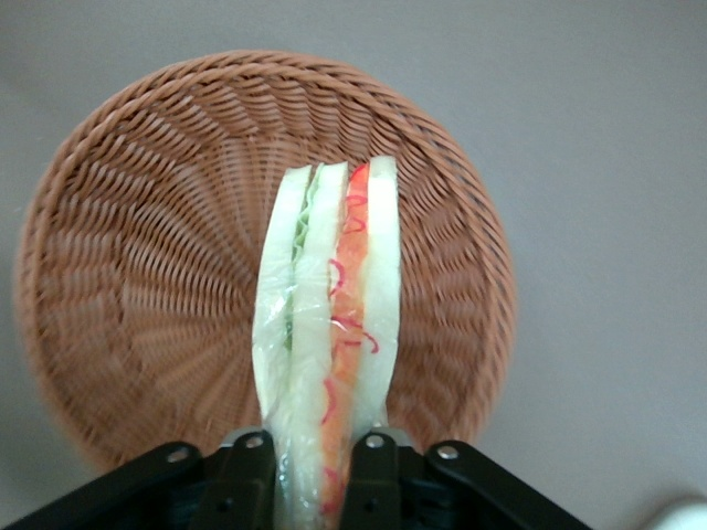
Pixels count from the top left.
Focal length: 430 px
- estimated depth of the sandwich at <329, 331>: 0.13 metres.
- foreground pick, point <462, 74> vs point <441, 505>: Point <441, 505>.
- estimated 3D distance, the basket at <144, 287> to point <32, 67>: 0.17 metres.
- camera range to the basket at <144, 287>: 0.29 metres.
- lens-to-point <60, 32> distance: 0.29 metres.
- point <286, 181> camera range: 0.16 metres.
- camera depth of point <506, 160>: 0.29 metres.
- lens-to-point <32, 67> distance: 0.29 metres.
